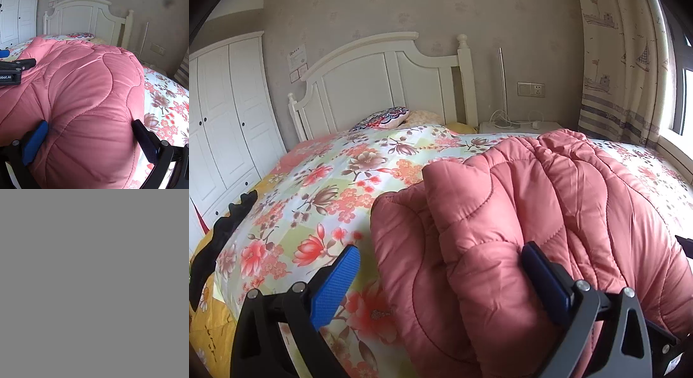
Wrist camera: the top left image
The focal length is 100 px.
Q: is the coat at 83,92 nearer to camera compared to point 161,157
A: Nope
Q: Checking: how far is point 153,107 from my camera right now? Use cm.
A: 24.0 centimeters
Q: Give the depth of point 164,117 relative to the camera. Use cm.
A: 21.6 centimeters
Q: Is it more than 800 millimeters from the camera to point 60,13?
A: Yep
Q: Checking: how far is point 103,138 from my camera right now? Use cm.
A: 8.1 centimeters
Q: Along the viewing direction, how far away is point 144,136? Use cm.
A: 8.1 centimeters
